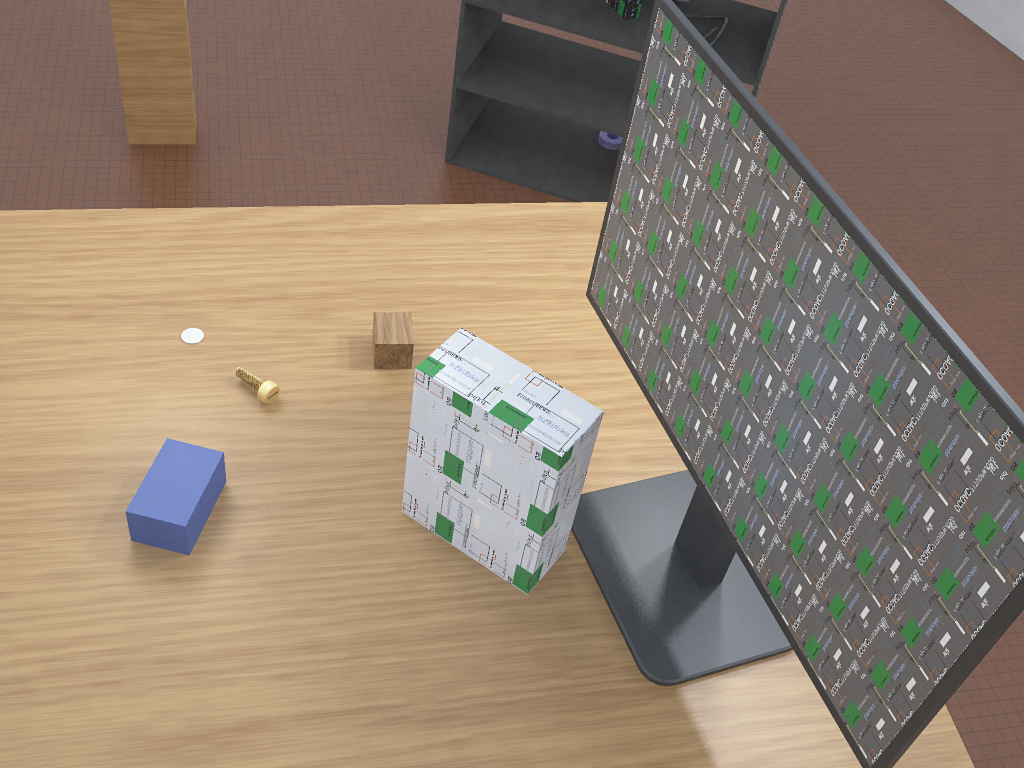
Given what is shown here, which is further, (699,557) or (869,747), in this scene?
(699,557)

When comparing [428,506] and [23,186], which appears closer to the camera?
[428,506]

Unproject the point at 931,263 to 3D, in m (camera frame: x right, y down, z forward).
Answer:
(0.998, -0.287, 2.740)

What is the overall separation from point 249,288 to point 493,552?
46.0cm

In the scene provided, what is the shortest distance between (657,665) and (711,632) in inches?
2.63

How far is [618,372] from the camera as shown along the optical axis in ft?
4.287

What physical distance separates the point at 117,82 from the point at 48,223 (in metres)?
1.619

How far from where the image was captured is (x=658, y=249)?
3.409 feet

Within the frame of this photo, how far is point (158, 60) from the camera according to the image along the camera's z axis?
2512 millimetres

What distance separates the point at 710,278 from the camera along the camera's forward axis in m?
0.962

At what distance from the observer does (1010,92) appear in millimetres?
3345

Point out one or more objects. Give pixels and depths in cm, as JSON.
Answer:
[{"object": "monitor", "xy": [791, 423], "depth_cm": 88.6}, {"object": "block", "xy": [392, 340], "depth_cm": 124.1}]

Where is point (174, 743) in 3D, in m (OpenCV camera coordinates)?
(-0.277, 0.296, 0.947)

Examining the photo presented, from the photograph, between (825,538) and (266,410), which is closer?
(825,538)

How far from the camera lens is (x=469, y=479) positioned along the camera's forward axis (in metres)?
1.035

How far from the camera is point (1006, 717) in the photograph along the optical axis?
191.7cm

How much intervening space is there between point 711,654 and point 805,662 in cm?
14.1

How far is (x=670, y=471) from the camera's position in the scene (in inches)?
47.86
